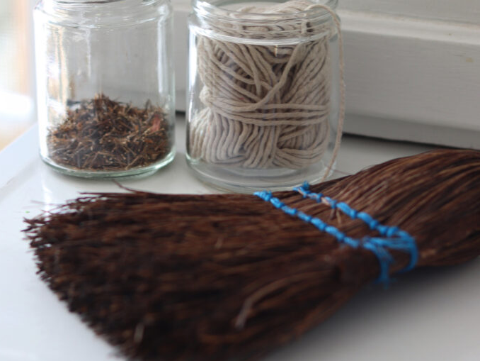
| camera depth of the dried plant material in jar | 20.2 in |
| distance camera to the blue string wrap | 16.1 in |
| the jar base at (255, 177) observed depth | 19.8 in |
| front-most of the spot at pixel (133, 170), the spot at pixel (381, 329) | the spot at pixel (381, 329) |
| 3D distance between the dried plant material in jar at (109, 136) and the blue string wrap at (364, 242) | 6.2 in |
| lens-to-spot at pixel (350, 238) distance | 16.3 in |
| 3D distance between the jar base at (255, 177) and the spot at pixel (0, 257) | 5.1 in |
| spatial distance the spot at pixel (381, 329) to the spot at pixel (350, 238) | 1.5 in |
